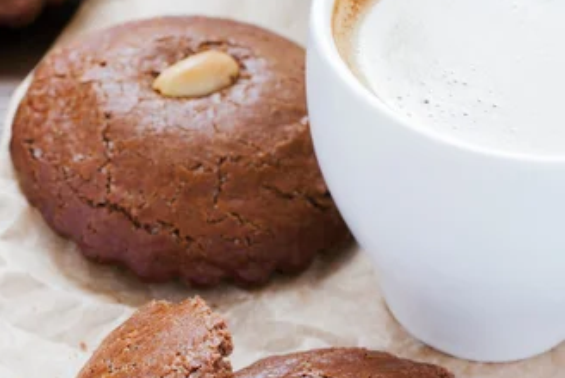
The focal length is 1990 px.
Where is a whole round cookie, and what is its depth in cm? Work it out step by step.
Position in the image: (178, 152)
Edges: (23, 100), (347, 232)
Span in pixels = √((347 − 23)² + (232 − 100)²) = 350 px
Actual span ≈ 7.8 cm
Distance from the camera = focal length × actual span / span in pixels = 1990 × 7.8 / 350 = 44.3 cm
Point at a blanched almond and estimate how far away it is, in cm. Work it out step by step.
Position in the image: (198, 75)
Edges: (154, 87), (236, 64)
Span in pixels = √((236 − 154)² + (87 − 64)²) = 85 px
Actual span ≈ 1.9 cm
Distance from the camera = focal length × actual span / span in pixels = 1990 × 1.9 / 85 = 44.5 cm
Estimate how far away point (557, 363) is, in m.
0.427
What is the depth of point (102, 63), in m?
0.458
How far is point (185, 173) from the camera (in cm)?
43.8
